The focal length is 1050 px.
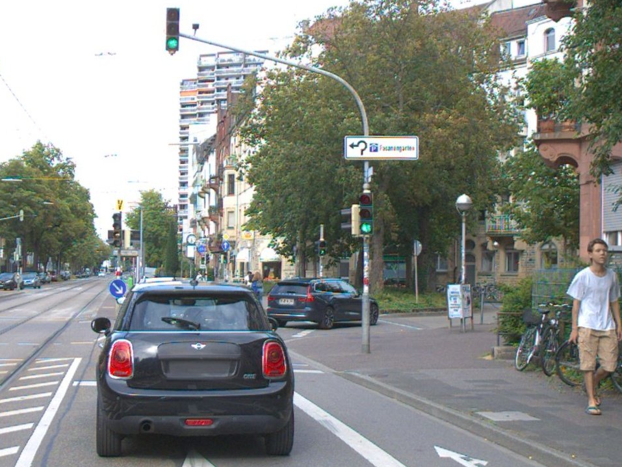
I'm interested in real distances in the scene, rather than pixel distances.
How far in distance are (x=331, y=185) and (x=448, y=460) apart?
33.1 metres

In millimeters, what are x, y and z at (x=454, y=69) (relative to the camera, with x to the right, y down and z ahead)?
(5663, -6184, 42398)

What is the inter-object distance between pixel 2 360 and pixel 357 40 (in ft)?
88.0

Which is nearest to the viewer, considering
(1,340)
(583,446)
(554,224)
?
(583,446)

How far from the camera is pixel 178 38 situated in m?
20.8

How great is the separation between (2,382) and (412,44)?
29.2 metres

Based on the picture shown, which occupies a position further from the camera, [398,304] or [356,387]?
[398,304]

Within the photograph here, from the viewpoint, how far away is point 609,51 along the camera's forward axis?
10.1 metres

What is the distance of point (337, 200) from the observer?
45.5m

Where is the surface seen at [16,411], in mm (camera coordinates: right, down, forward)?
(-3310, 1909, 11550)

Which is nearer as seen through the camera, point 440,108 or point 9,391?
point 9,391

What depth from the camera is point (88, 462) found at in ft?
27.8

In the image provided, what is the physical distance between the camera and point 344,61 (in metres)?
42.9

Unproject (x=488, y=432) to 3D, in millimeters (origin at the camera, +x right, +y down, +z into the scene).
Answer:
(1756, 1884, 10553)

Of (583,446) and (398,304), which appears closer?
(583,446)

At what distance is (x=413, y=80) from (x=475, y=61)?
12.1 feet

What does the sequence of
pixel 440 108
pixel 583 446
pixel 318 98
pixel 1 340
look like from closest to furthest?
pixel 583 446
pixel 1 340
pixel 318 98
pixel 440 108

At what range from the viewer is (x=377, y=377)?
1593cm

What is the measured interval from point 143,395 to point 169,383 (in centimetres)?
23

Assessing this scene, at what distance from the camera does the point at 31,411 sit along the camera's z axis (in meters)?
11.6

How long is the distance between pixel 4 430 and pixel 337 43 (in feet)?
110

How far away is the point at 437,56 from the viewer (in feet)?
147

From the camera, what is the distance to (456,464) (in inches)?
344
